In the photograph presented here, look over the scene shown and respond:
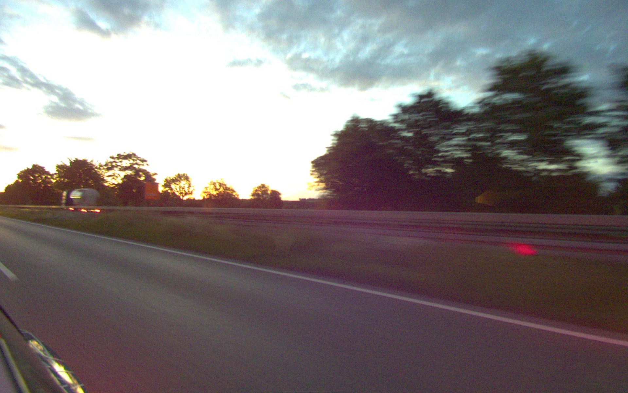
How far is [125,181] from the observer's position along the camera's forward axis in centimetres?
5082

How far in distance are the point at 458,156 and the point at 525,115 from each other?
4833mm

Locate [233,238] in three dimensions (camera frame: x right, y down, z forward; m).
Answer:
(-2.41, 1.32, 10.32)

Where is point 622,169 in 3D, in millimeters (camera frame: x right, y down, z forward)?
(14642, -1176, 15257)

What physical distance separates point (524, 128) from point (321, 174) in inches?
678

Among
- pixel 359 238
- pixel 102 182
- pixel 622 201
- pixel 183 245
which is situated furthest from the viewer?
pixel 102 182

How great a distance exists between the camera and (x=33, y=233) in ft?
54.3

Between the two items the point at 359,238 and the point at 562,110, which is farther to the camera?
the point at 562,110

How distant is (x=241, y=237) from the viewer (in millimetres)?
9944

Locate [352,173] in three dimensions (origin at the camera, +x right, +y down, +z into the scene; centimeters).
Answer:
(329, -159, 2477)

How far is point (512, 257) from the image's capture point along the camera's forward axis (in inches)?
247

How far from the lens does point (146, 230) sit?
13754mm

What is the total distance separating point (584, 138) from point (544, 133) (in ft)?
7.31

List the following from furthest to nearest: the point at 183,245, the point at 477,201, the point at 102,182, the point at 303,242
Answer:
1. the point at 102,182
2. the point at 477,201
3. the point at 183,245
4. the point at 303,242

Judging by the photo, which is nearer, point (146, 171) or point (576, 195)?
point (576, 195)

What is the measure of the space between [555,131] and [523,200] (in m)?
3.89

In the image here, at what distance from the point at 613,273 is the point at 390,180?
20.1 meters

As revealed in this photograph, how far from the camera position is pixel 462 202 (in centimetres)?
2001

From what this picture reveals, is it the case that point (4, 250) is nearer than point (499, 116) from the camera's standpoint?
Yes

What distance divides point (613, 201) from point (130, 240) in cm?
2115

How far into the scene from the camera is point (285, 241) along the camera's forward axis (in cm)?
869

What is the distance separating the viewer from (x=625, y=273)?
4878mm

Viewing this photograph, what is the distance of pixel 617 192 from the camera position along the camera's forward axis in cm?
1498
